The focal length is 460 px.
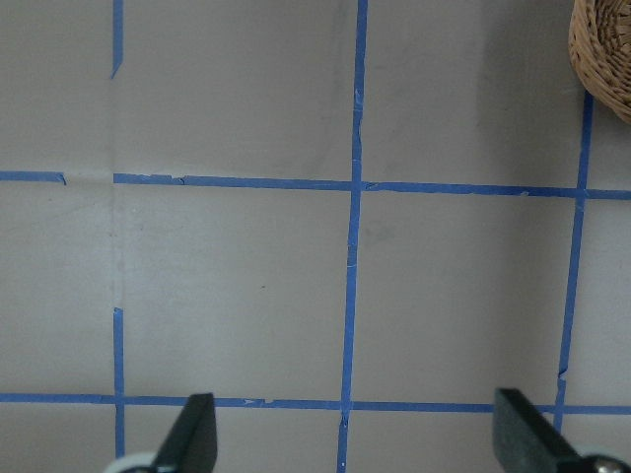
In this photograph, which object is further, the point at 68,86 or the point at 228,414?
the point at 228,414

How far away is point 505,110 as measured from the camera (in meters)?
0.468

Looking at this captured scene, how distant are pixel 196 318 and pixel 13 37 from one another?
13.28 inches

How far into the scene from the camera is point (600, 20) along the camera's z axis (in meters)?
0.446

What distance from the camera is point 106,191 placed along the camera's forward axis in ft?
1.547

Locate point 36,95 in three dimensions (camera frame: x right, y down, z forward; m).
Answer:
(-0.283, -0.143, 0.460)

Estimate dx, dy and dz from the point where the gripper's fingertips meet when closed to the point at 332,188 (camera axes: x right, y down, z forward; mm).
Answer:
(4, -107, 314)

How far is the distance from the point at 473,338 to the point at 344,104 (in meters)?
0.283

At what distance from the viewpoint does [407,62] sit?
1.514 feet

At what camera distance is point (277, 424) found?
0.502 metres

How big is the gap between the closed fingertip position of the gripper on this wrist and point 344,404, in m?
0.363

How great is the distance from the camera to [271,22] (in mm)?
456

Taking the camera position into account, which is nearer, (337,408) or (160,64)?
(160,64)

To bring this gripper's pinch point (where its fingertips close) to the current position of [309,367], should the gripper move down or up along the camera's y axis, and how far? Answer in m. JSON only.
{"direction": "down", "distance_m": 0.083}

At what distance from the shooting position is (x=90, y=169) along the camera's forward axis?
1.539ft

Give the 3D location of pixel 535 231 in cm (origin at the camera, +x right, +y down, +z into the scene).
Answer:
(23.0, -0.6, 48.3)

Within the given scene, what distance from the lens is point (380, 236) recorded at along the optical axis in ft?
1.577

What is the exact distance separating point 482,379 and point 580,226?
0.194 metres

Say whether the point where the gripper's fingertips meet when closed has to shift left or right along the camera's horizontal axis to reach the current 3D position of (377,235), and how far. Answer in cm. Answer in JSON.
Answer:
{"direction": "right", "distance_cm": 5.1}

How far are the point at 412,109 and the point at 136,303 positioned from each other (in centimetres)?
35.1

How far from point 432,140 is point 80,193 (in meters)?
0.366

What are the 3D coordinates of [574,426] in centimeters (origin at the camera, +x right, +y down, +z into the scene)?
(28.6, 21.1, 50.8)

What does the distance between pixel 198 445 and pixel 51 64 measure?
46.6 cm

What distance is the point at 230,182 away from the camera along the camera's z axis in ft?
1.549
